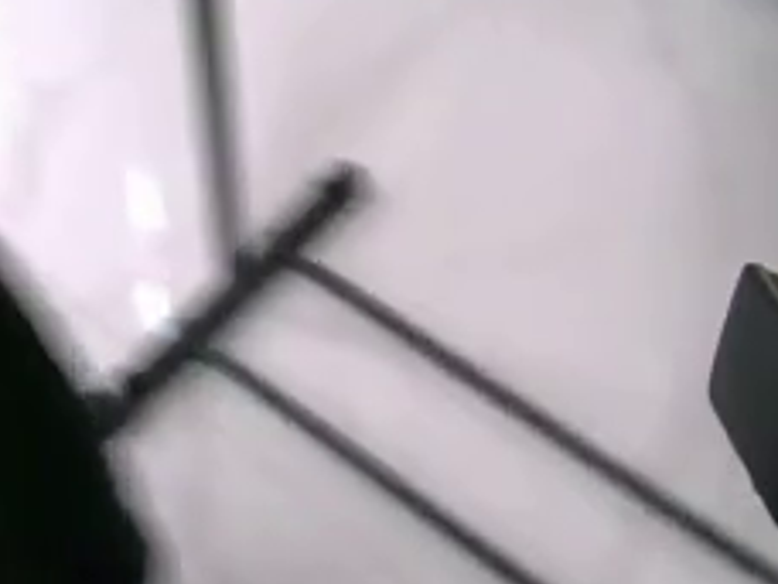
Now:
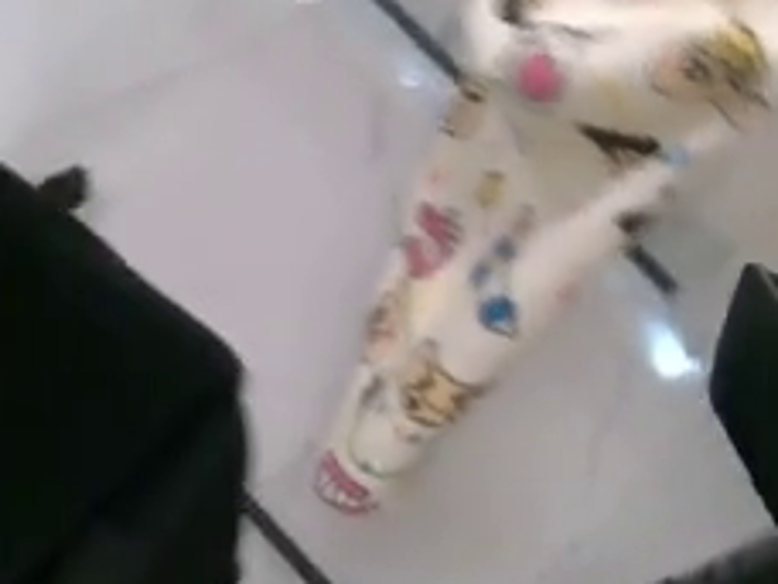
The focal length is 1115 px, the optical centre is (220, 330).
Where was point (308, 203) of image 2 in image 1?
[607, 134]
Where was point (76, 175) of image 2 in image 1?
[347, 174]
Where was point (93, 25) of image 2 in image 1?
[317, 10]
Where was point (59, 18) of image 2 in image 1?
[280, 13]
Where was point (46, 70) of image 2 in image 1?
[281, 70]
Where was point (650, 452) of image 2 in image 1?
out of view
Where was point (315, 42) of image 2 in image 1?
out of view
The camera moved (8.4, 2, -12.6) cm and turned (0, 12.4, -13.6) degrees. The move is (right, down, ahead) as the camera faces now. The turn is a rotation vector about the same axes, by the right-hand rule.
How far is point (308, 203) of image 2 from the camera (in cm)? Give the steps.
Same point in image 1: (607, 134)
Lens distortion: small
With the camera's turn undone = (607, 134) rotated by (0, -12.4, 13.6) degrees = (387, 208)
Disparity in x = 387 - 308 = 79 px
Pixels from centre = 387 - 220 = 167 px
Depth = (focal length * move right - pixels from centre * move ahead) / disparity = (1115 * 8.4 - 167 * (-12.6)) / 79 = (9366 - (-2104.2)) / 79 = 11470.2 / 79 = 145.2 cm
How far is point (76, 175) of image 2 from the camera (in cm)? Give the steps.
Same point in image 1: (347, 174)
Lens distortion: small
With the camera's turn undone = (347, 174) rotated by (0, -12.4, 13.6) degrees = (140, 180)
Disparity in x = 140 - 76 = 64 px
Pixels from centre = 140 - 220 = -80 px
Depth = (focal length * move right - pixels from centre * move ahead) / disparity = (1115 * 8.4 - (-80) * (-12.6)) / 64 = (9366 - 1008) / 64 = 8358 / 64 = 130.6 cm
